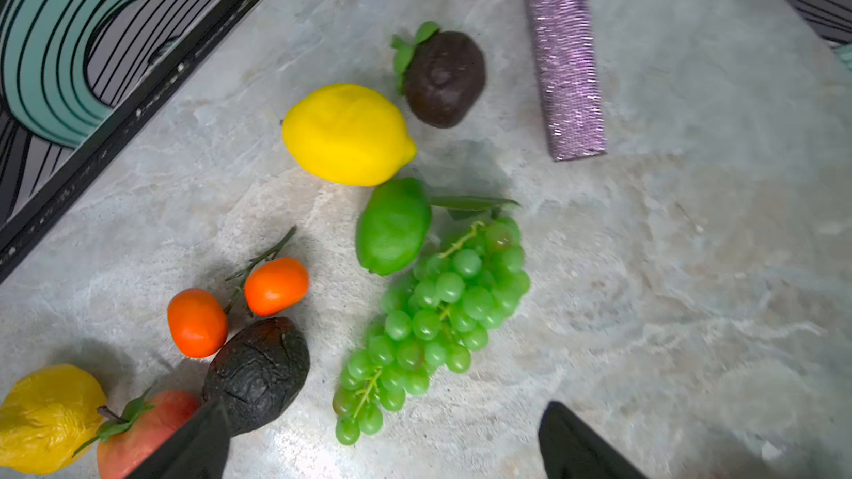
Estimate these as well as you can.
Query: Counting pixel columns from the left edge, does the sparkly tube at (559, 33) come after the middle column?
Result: Yes.
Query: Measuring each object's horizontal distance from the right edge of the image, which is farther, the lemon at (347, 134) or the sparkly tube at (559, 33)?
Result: The lemon.
